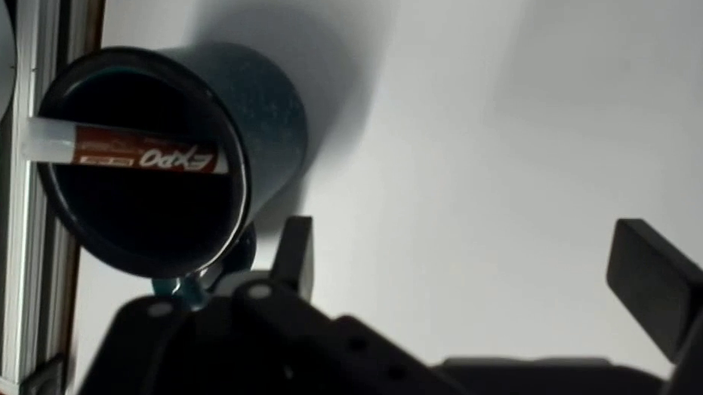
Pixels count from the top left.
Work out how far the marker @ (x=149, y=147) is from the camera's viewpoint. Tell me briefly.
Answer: 25.0 centimetres.
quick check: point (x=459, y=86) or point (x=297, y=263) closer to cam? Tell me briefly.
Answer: Point (x=297, y=263) is in front.
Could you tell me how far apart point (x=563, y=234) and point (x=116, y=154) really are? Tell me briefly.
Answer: About 22.5 centimetres.
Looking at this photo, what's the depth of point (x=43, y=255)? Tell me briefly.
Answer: 35.4 centimetres, roughly.
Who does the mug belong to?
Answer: I can't tell from the photo who owns it.
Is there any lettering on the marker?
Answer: Yes, it has the word EXPO in white letters.
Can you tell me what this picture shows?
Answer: A marker rests across the mouth of a dark mug on a white surface, with black gripper fingers in the foreground.
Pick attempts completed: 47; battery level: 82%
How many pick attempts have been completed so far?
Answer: 47 pick attempts
